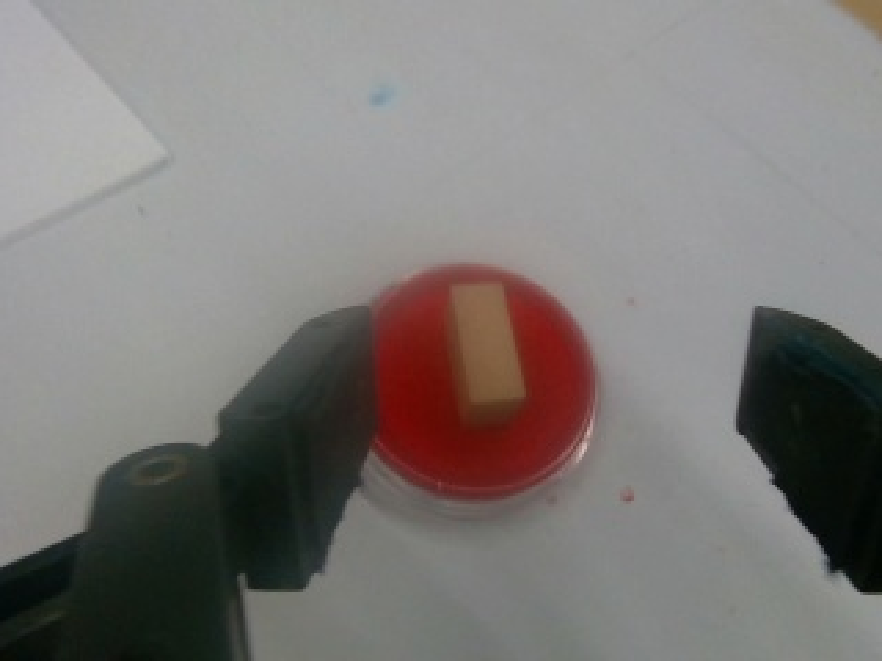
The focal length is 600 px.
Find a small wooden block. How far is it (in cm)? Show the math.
Position in the image: (480, 340)
Opposite edges: (475, 285), (495, 424)
Size in pixels = sqrt((495 - 475)^2 + (424 - 285)^2) = 140 px
True size: about 3.9 cm
Depth = focal length * true size / size in pixels = 600 * 3.9 / 140 = 16.7 cm
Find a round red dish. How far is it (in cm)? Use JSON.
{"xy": [467, 461], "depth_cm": 16.9}
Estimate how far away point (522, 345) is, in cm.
18.9
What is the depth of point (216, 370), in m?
0.18
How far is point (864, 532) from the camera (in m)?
0.07
